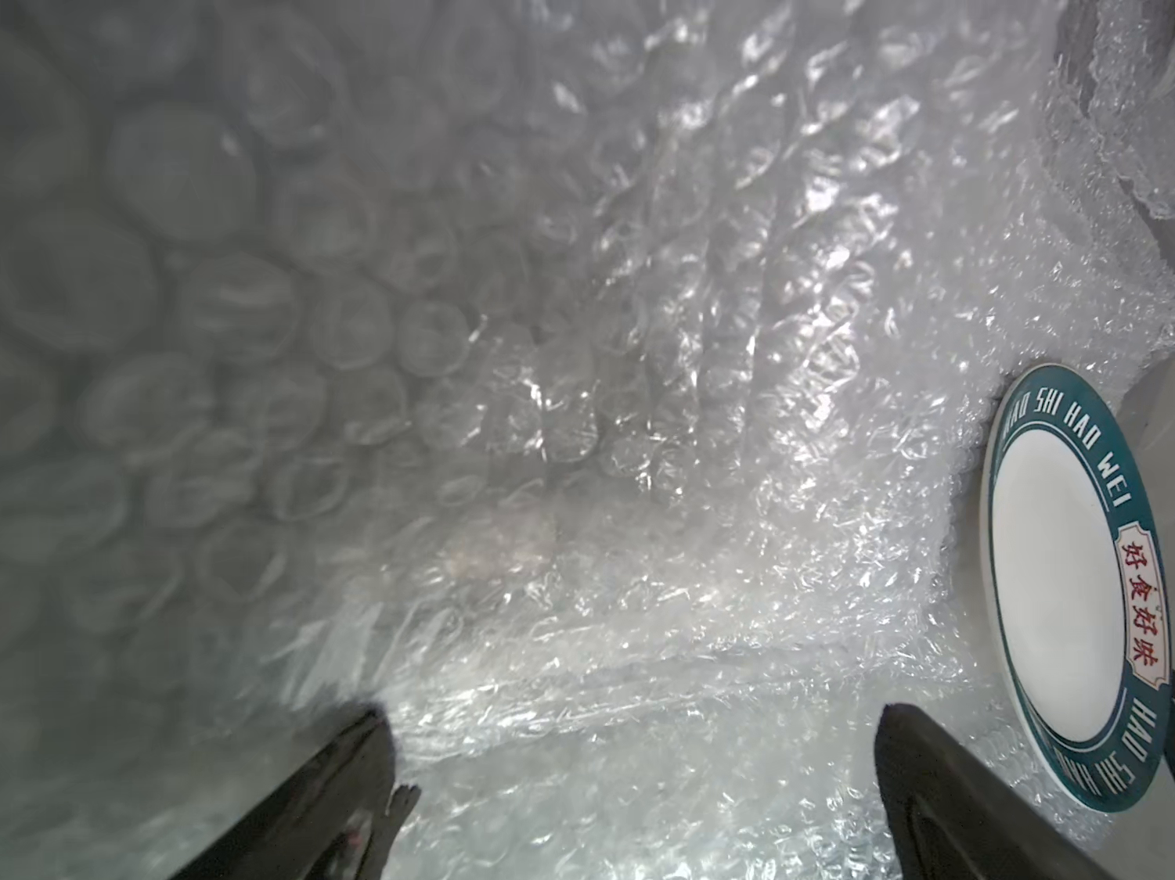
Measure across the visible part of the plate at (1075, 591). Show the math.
Real size ≈ 18.0 cm
Opposite edges: (1039, 365), (1112, 811)
Size in the image = sqrt((1112 - 1039)^2 + (811 - 365)^2) = 452 px
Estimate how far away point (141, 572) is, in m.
0.065
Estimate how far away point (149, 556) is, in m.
0.065
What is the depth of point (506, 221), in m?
0.077
